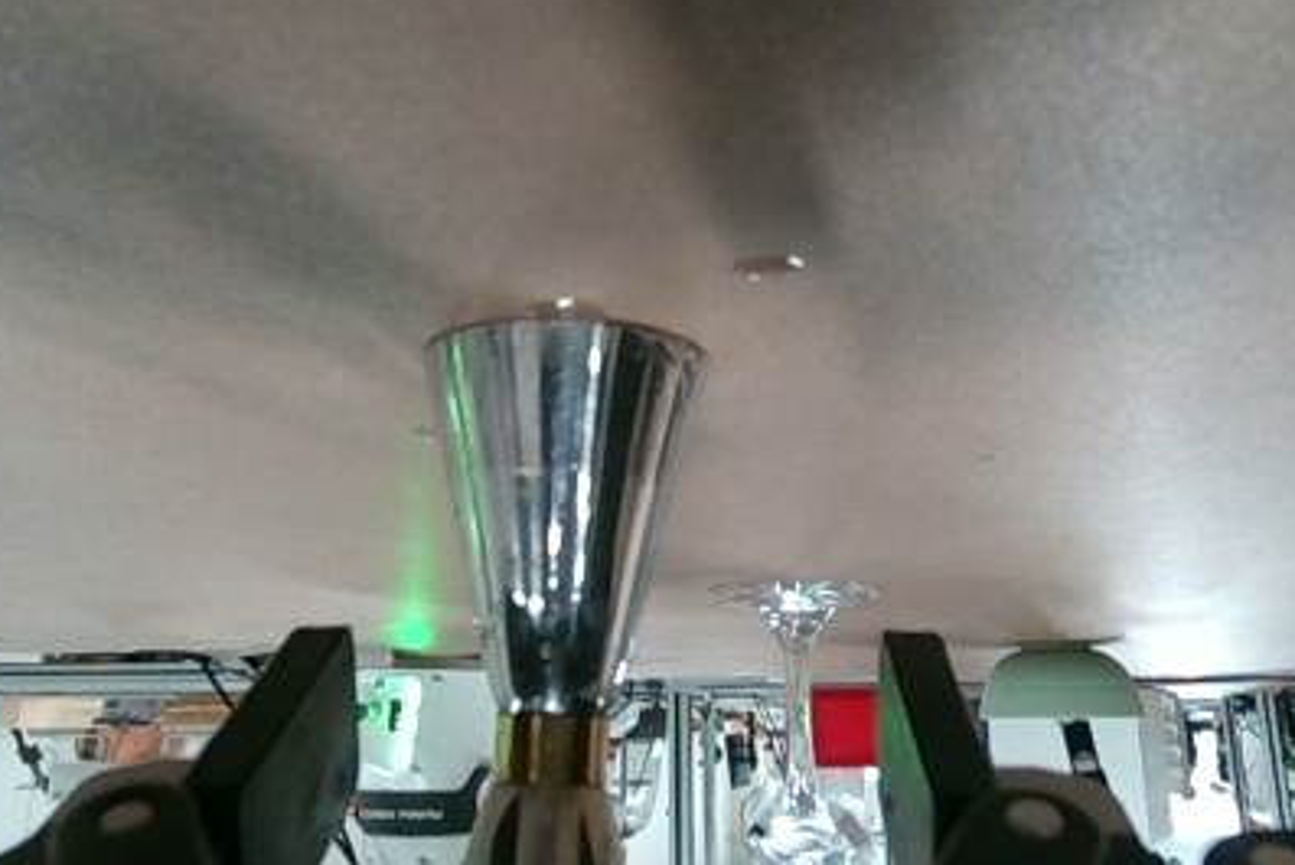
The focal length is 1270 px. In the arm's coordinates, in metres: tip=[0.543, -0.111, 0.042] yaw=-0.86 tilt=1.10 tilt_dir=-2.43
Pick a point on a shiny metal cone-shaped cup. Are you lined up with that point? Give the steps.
Shiny metal cone-shaped cup: pixel (562, 406)
Where the gripper would land if it went straight down: (612, 733)
Error right in the image ~ -0.005 m
Error up in the image ~ 0.014 m
Image right, in the arm's axes = (cos(yaw), sin(yaw)) = (cos(-0.86), sin(-0.86)) = (0.652, -0.758)
Image up, in the arm's axes = (-sin(yaw), cos(yaw)) = (0.758, 0.652)
Move = error right * image right + error up * image up = -0.005 * (0.652, -0.758) + 0.014 * (0.758, 0.652) = (0.007, 0.013) m
Target = tip + move = (0.543, -0.111) + (0.007, 0.013) = (0.550, -0.098) m
Distance to move = sqrt(0.007**2 + 0.013**2) = 0.015 m
Lined up (within 0.02 m)? 0.015 < 0.02, so yes
